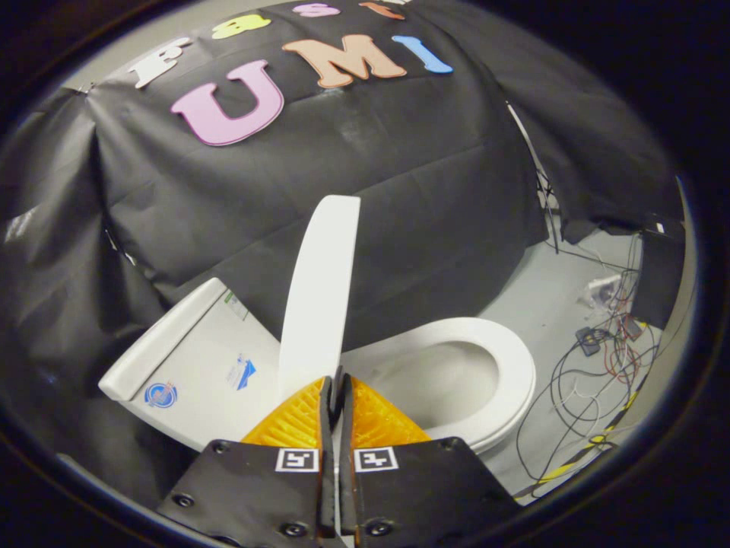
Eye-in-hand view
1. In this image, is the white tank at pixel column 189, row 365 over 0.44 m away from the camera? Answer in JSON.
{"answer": false}
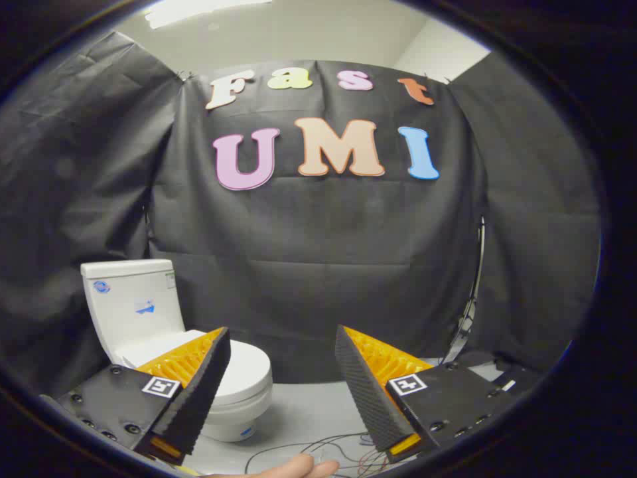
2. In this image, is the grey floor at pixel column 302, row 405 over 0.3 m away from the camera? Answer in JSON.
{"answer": true}
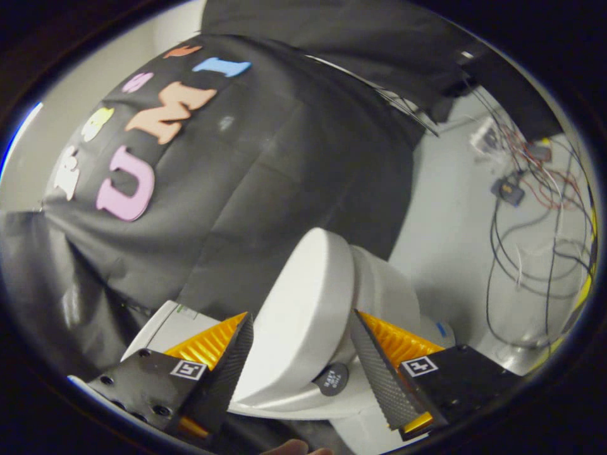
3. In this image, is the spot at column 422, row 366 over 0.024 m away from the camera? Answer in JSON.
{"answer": true}
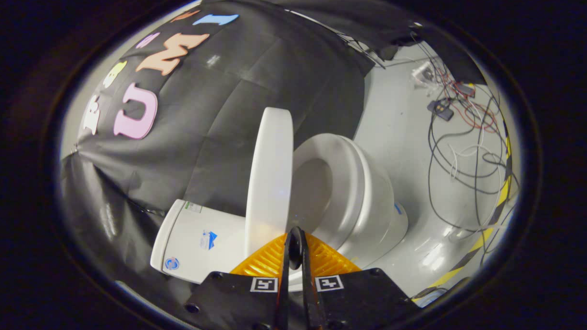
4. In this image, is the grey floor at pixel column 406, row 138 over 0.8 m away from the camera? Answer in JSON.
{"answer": false}
